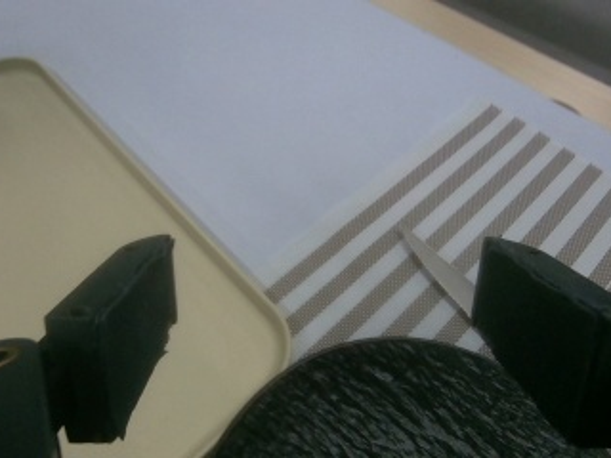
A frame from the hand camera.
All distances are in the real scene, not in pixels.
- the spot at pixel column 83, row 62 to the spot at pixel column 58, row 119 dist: 82mm
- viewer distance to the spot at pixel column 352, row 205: 307mm
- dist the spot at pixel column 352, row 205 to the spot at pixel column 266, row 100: 134mm
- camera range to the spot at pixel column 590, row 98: 410mm
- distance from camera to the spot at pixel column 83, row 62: 381mm
